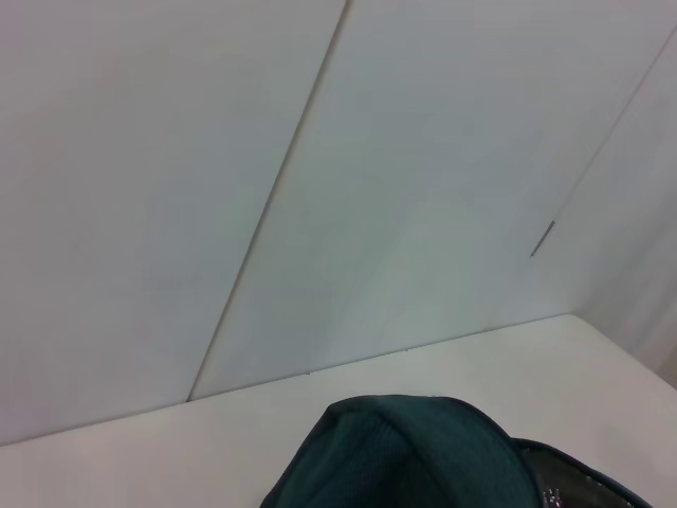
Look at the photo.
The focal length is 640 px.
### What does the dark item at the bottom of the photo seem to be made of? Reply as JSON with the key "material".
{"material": "fabric"}

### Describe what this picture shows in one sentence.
A dark green, fabric-like item with black edging sits at the bottom of the view, in front of a plain white surface and pale panels with thin seams.

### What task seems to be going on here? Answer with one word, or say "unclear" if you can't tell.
Unclear

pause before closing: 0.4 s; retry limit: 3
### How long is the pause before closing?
0.4 seconds

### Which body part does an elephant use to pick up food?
An elephant picks up food with its trunk.

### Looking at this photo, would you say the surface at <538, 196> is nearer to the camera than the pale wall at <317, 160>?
no

